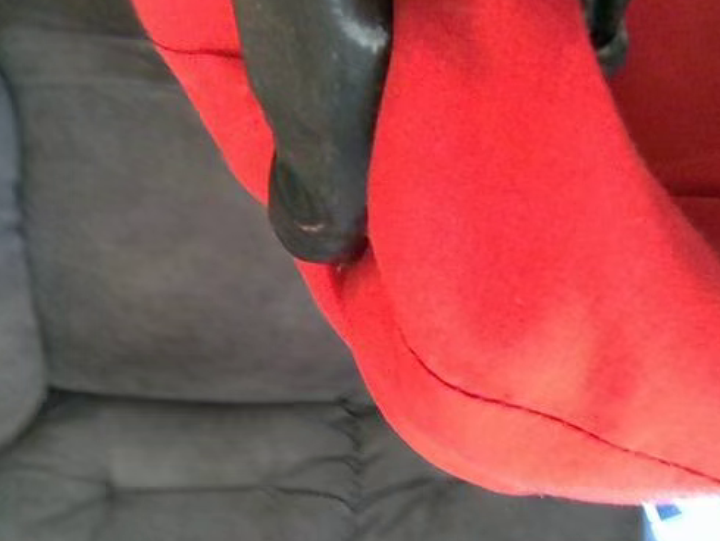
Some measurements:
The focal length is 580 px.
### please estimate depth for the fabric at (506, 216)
Roughly 0.057 m from the viewpoint.

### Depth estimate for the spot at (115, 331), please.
Depth: 0.668 m.

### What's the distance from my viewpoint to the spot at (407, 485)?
The depth is 0.995 m.

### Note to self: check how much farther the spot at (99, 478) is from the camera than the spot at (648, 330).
Looks like 0.752 m.

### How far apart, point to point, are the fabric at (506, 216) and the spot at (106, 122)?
It comes to 0.498 m.

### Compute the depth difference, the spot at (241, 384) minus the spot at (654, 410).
Around 0.771 m deeper.

